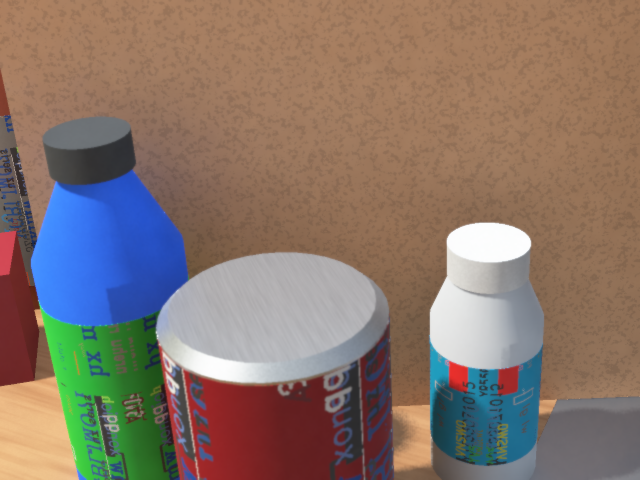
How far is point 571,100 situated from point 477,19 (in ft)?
0.160

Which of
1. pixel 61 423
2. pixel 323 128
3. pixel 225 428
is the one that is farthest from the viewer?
pixel 61 423

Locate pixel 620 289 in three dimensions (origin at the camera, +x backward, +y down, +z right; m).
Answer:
(-0.408, 0.021, 0.125)

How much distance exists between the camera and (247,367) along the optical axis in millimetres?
281

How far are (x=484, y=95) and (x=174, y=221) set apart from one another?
0.132m

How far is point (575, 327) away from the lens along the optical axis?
417 millimetres

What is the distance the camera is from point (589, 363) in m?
0.425

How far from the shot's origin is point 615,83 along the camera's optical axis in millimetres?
366

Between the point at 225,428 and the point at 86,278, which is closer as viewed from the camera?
the point at 225,428

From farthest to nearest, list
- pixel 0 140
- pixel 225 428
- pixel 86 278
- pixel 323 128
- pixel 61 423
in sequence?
pixel 0 140, pixel 61 423, pixel 323 128, pixel 86 278, pixel 225 428

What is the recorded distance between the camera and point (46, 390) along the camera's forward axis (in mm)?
462

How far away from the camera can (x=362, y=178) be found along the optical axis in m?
0.384

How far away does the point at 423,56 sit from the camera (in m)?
0.361

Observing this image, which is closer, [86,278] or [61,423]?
[86,278]

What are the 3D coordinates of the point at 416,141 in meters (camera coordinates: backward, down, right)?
(-0.377, -0.038, 0.037)

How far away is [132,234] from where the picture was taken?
1.107 ft

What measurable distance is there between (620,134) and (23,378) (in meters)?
0.293

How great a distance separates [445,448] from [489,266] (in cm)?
8.3

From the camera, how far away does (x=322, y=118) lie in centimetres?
37.3

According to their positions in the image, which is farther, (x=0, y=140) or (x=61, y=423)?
(x=0, y=140)

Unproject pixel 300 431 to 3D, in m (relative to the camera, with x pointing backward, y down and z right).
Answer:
(-0.289, 0.056, -0.006)

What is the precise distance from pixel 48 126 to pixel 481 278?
0.173 metres

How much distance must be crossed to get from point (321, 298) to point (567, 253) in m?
0.135
